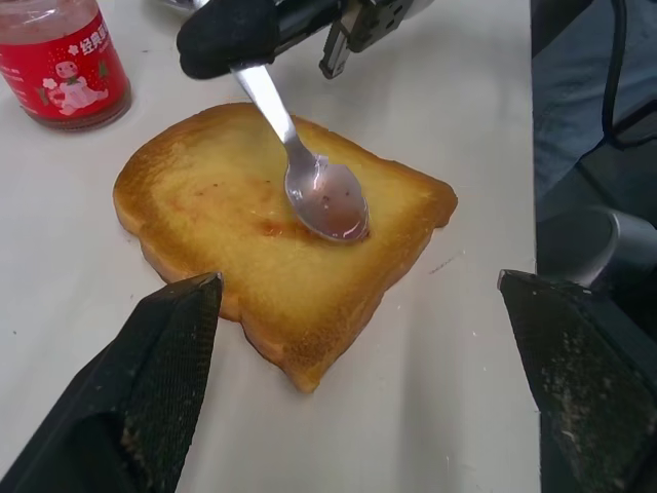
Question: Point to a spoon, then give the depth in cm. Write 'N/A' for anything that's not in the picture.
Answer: x=307, y=171, 16.0 centimeters

